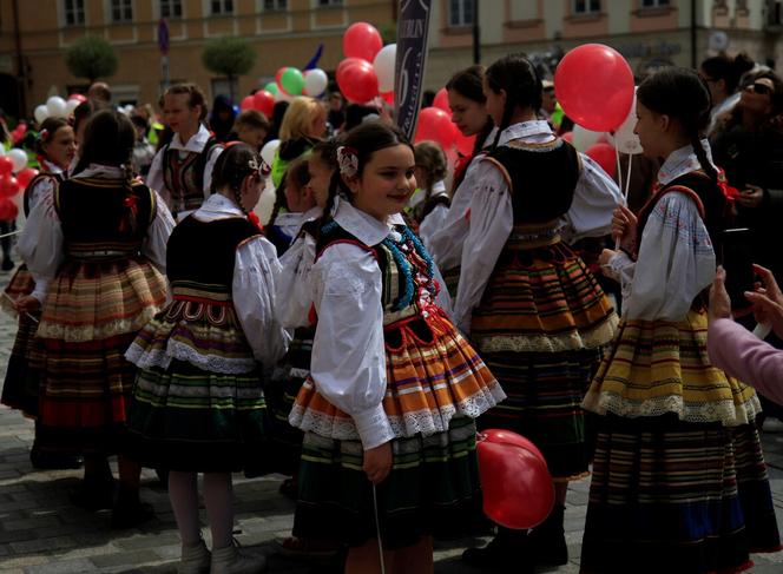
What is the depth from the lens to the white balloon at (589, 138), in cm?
772.7
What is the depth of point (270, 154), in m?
8.49
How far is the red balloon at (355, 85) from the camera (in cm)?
868.8
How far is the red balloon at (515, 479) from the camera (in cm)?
359.8
